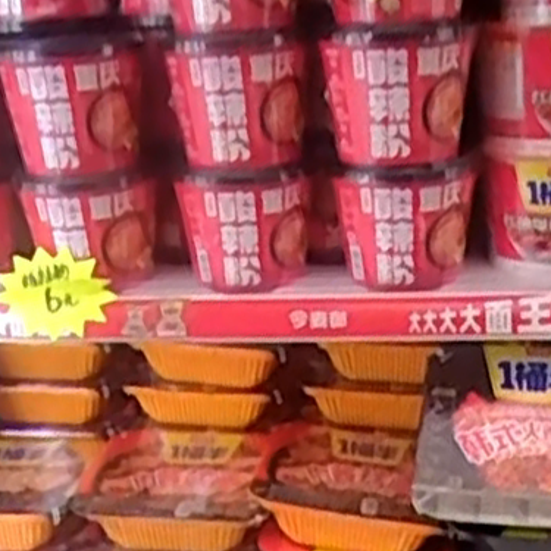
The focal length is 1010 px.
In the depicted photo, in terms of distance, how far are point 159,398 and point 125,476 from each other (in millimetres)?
119

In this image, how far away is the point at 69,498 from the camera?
38.18 inches

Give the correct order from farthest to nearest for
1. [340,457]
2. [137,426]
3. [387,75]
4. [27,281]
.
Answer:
[137,426]
[340,457]
[27,281]
[387,75]

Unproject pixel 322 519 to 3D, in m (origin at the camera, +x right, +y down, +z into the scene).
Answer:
(0.043, 0.224, 0.913)

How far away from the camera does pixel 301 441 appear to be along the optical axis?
3.393ft

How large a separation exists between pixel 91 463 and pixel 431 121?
49.8cm

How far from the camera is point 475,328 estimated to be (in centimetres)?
84.6

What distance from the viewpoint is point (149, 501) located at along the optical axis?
96.4 centimetres

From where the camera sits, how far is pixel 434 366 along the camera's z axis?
922mm

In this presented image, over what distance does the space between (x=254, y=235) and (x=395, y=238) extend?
12.0cm

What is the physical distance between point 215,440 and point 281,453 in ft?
0.34

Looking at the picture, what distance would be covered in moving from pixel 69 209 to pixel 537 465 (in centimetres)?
45.3

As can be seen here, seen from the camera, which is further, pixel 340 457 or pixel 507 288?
pixel 340 457

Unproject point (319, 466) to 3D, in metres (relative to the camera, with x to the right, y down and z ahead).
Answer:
(0.043, 0.188, 0.984)

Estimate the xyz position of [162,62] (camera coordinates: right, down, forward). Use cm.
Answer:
(-9.7, -18.2, 87.9)

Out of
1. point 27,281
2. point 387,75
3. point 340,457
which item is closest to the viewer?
point 387,75

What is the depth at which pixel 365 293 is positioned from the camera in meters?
0.86

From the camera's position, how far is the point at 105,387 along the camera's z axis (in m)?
1.11

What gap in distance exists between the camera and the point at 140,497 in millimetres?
972

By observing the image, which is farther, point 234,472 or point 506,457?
point 234,472

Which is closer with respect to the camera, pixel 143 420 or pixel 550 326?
pixel 550 326

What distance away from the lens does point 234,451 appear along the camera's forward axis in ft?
3.45

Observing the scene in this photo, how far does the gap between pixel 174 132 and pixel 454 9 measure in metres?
0.28
